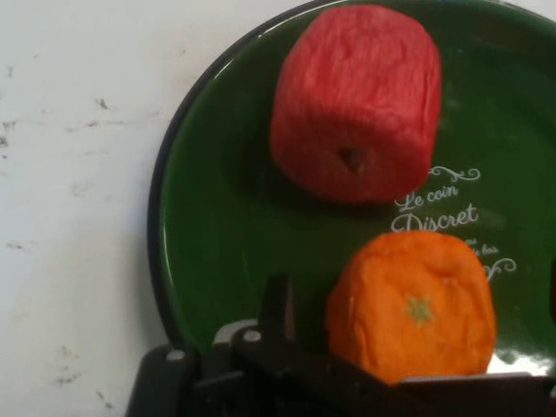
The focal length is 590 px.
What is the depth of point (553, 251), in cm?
25.2
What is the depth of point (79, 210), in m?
0.248
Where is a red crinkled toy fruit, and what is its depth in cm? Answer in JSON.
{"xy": [354, 101], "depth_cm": 20.6}
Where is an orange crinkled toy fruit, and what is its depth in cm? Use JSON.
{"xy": [412, 305], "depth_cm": 18.8}
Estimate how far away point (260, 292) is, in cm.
23.3
